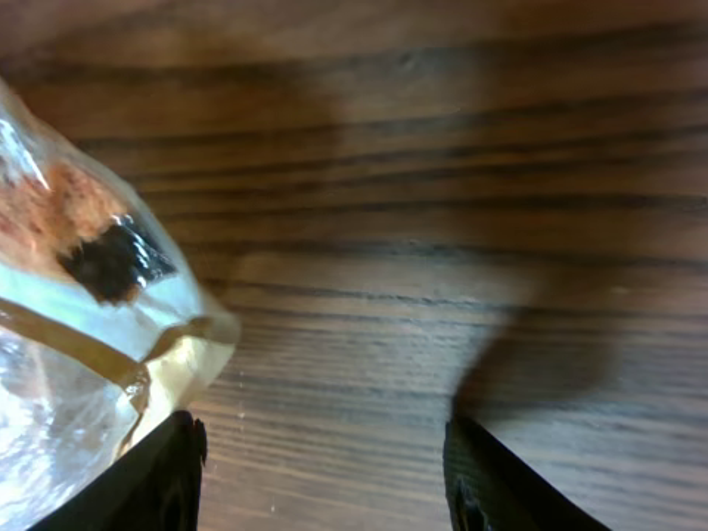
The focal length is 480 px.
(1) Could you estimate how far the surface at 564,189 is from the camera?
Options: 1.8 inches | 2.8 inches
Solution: 2.8 inches
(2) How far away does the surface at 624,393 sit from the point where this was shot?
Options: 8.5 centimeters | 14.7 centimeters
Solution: 8.5 centimeters
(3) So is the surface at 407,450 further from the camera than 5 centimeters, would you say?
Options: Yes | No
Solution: Yes
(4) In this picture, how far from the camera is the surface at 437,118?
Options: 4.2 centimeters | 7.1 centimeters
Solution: 7.1 centimeters
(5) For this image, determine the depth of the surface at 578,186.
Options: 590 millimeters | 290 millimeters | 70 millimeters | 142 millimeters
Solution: 70 millimeters
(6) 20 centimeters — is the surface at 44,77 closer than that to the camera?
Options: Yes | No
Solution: Yes
